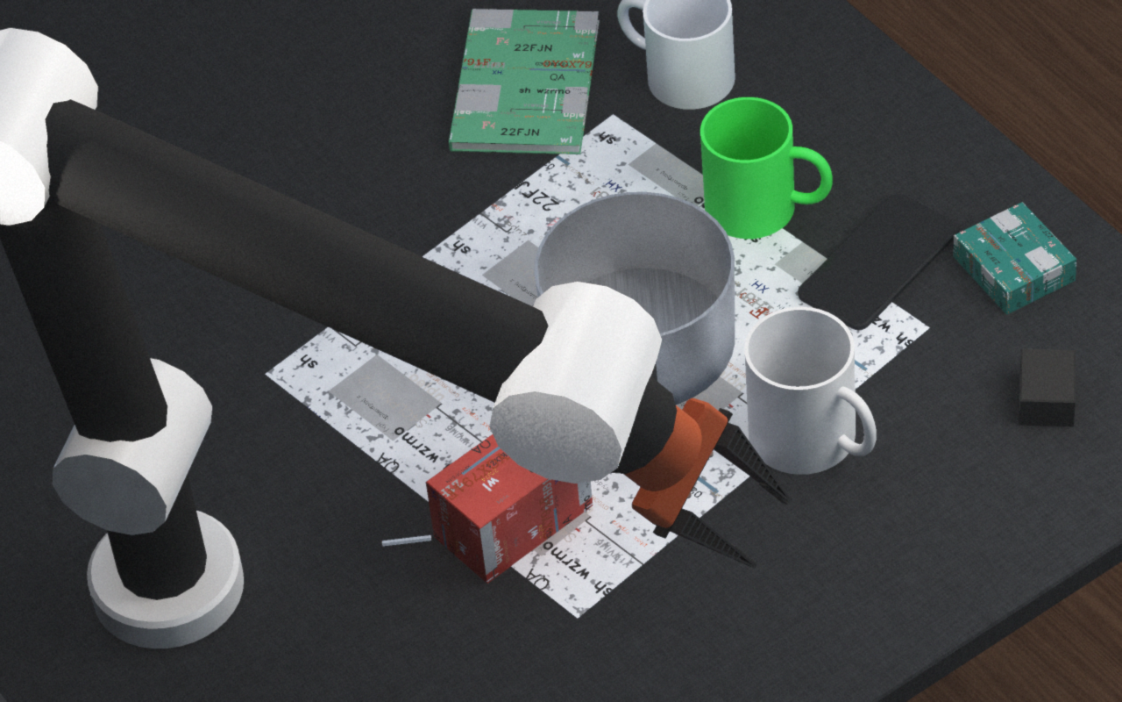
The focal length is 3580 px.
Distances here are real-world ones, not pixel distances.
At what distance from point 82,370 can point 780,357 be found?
625 millimetres

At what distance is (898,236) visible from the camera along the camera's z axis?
3142 mm

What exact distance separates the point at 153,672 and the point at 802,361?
23.61 inches

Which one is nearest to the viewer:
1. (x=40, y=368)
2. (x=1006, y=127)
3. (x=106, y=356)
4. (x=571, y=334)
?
(x=571, y=334)

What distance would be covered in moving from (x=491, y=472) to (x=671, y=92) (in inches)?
20.18

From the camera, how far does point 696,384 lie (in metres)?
3.038

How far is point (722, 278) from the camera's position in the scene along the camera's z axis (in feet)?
10.120

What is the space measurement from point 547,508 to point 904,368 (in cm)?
34.7

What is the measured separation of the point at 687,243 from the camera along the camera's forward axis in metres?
3.103

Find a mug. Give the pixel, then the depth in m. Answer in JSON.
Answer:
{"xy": [754, 168], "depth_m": 3.097}

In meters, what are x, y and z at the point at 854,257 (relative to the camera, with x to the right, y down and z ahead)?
(0.257, -0.082, 3.129)

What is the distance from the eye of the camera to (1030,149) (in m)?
4.092

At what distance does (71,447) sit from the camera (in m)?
2.763

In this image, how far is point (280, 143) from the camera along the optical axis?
10.775ft

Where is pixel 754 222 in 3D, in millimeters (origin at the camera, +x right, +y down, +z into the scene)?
(170, -113, 3148)

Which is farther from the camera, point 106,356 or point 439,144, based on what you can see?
point 439,144

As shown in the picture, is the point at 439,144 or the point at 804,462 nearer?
the point at 804,462

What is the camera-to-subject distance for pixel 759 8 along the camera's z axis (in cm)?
335.8
